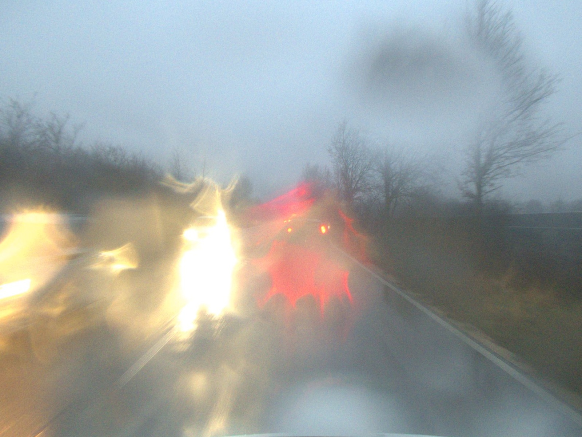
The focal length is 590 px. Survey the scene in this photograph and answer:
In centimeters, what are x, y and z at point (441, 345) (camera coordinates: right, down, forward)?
(185, 148, 717)

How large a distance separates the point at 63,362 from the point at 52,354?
1382 mm

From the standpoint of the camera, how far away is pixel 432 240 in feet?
105

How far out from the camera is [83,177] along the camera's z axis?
2810 centimetres

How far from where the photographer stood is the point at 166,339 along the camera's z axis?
7333 mm

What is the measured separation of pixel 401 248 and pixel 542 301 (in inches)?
901

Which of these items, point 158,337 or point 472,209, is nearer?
point 158,337

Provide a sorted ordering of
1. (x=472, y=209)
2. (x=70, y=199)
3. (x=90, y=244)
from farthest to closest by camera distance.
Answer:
(x=70, y=199) → (x=472, y=209) → (x=90, y=244)

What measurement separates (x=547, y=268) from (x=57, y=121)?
27.7 m

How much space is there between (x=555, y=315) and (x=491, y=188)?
10.3 metres

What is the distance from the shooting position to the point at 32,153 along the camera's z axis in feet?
80.0

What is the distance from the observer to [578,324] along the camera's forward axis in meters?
8.65

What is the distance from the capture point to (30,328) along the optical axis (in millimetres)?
7338

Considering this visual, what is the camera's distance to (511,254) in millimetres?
17514

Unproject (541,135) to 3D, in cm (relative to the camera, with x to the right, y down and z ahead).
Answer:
(779, -247, 1806)

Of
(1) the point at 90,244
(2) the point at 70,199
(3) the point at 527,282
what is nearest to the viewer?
(1) the point at 90,244

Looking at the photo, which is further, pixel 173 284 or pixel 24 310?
pixel 173 284

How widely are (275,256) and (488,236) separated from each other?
691cm

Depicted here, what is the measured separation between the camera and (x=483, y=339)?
754 centimetres

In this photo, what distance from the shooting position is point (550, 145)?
17.7 metres

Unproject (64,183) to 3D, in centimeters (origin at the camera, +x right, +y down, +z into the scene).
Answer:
(-916, -135, 2408)

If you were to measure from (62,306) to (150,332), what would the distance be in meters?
1.15
